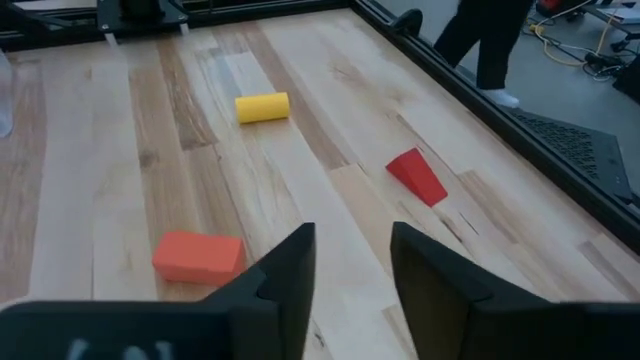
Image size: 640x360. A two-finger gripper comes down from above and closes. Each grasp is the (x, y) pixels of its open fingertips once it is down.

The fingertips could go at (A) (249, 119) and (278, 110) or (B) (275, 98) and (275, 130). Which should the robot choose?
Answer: B

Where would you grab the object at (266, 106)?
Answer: [[233, 114], [294, 115]]

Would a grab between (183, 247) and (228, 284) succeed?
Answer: No

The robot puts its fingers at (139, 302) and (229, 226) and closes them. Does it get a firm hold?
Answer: Yes

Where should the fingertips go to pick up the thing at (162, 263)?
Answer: [[196, 222], [217, 316]]

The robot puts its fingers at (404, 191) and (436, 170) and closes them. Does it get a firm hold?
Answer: Yes

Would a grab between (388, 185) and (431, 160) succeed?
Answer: Yes

